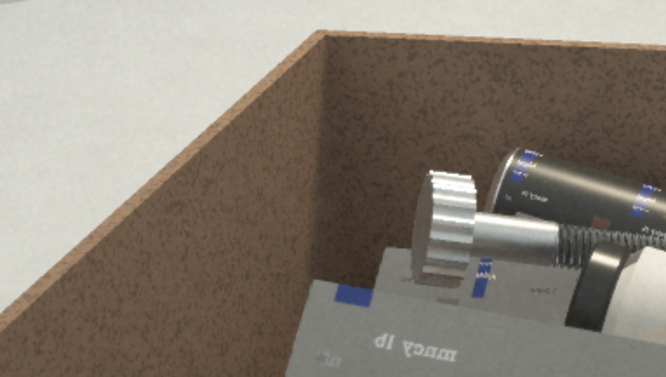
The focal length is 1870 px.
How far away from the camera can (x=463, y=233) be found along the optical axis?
76.6cm

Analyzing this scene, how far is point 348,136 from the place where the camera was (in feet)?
3.079

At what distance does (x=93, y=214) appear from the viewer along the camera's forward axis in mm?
1172

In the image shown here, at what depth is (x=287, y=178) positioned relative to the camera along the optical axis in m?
0.887

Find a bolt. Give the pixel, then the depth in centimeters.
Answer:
[498,237], 78.1 centimeters

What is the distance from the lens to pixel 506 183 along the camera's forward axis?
2.801 ft

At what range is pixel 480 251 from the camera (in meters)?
0.782
